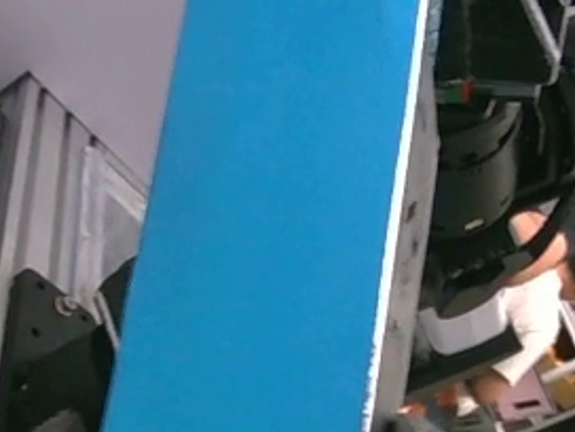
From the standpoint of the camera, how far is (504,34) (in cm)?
21.5

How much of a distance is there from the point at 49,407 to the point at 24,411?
16 millimetres

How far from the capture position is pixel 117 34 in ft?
2.186

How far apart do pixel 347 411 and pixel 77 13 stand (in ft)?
1.942

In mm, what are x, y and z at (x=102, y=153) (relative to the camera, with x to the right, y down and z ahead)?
(-159, -52, 715)

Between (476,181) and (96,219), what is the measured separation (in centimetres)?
39.1

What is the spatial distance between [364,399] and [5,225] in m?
0.466

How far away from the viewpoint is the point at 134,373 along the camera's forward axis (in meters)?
0.118

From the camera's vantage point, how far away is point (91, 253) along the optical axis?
61.0 cm

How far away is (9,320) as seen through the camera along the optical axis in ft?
1.580

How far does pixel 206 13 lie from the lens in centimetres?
13.8

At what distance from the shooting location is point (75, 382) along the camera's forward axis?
1.409 feet

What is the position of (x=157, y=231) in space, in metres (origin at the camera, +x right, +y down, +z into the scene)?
(-0.020, 0.003, 0.125)

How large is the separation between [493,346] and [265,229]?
19.79 inches

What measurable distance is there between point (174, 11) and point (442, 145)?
0.418 metres

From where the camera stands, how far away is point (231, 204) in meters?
0.125

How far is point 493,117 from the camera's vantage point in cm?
28.6

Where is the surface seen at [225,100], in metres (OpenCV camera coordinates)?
(-0.010, -0.018, 0.132)
